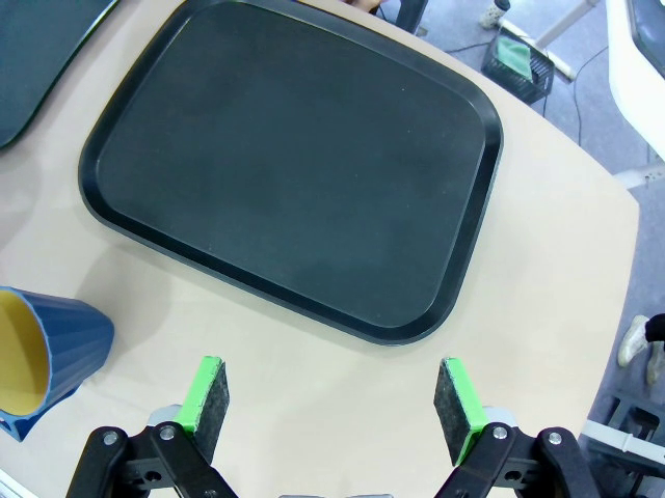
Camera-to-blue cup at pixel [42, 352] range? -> 22.6cm
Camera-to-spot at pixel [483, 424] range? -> 9.7cm
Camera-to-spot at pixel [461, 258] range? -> 32.0cm
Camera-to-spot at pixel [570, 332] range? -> 35.2cm
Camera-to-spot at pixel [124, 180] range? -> 28.2cm
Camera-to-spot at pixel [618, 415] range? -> 132.2cm
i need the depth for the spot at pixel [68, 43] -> 27.7cm
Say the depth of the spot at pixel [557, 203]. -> 36.0cm
